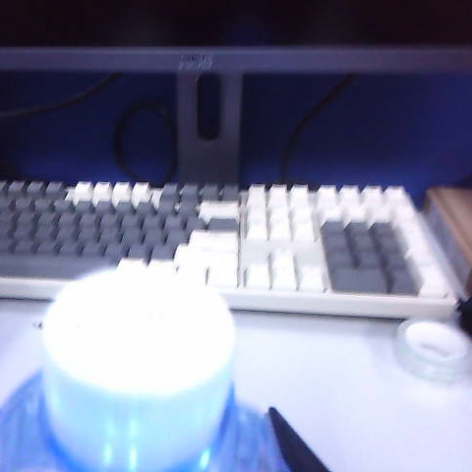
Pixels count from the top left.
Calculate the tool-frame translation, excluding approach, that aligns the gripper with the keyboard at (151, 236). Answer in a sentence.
To line the gripper up with the keyboard at (151, 236) in its own frame, it should move 1.7 centimetres left and 11.3 centimetres down.
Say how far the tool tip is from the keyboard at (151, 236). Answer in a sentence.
The gap from the gripper tips to the keyboard at (151, 236) is around 27.7 centimetres.
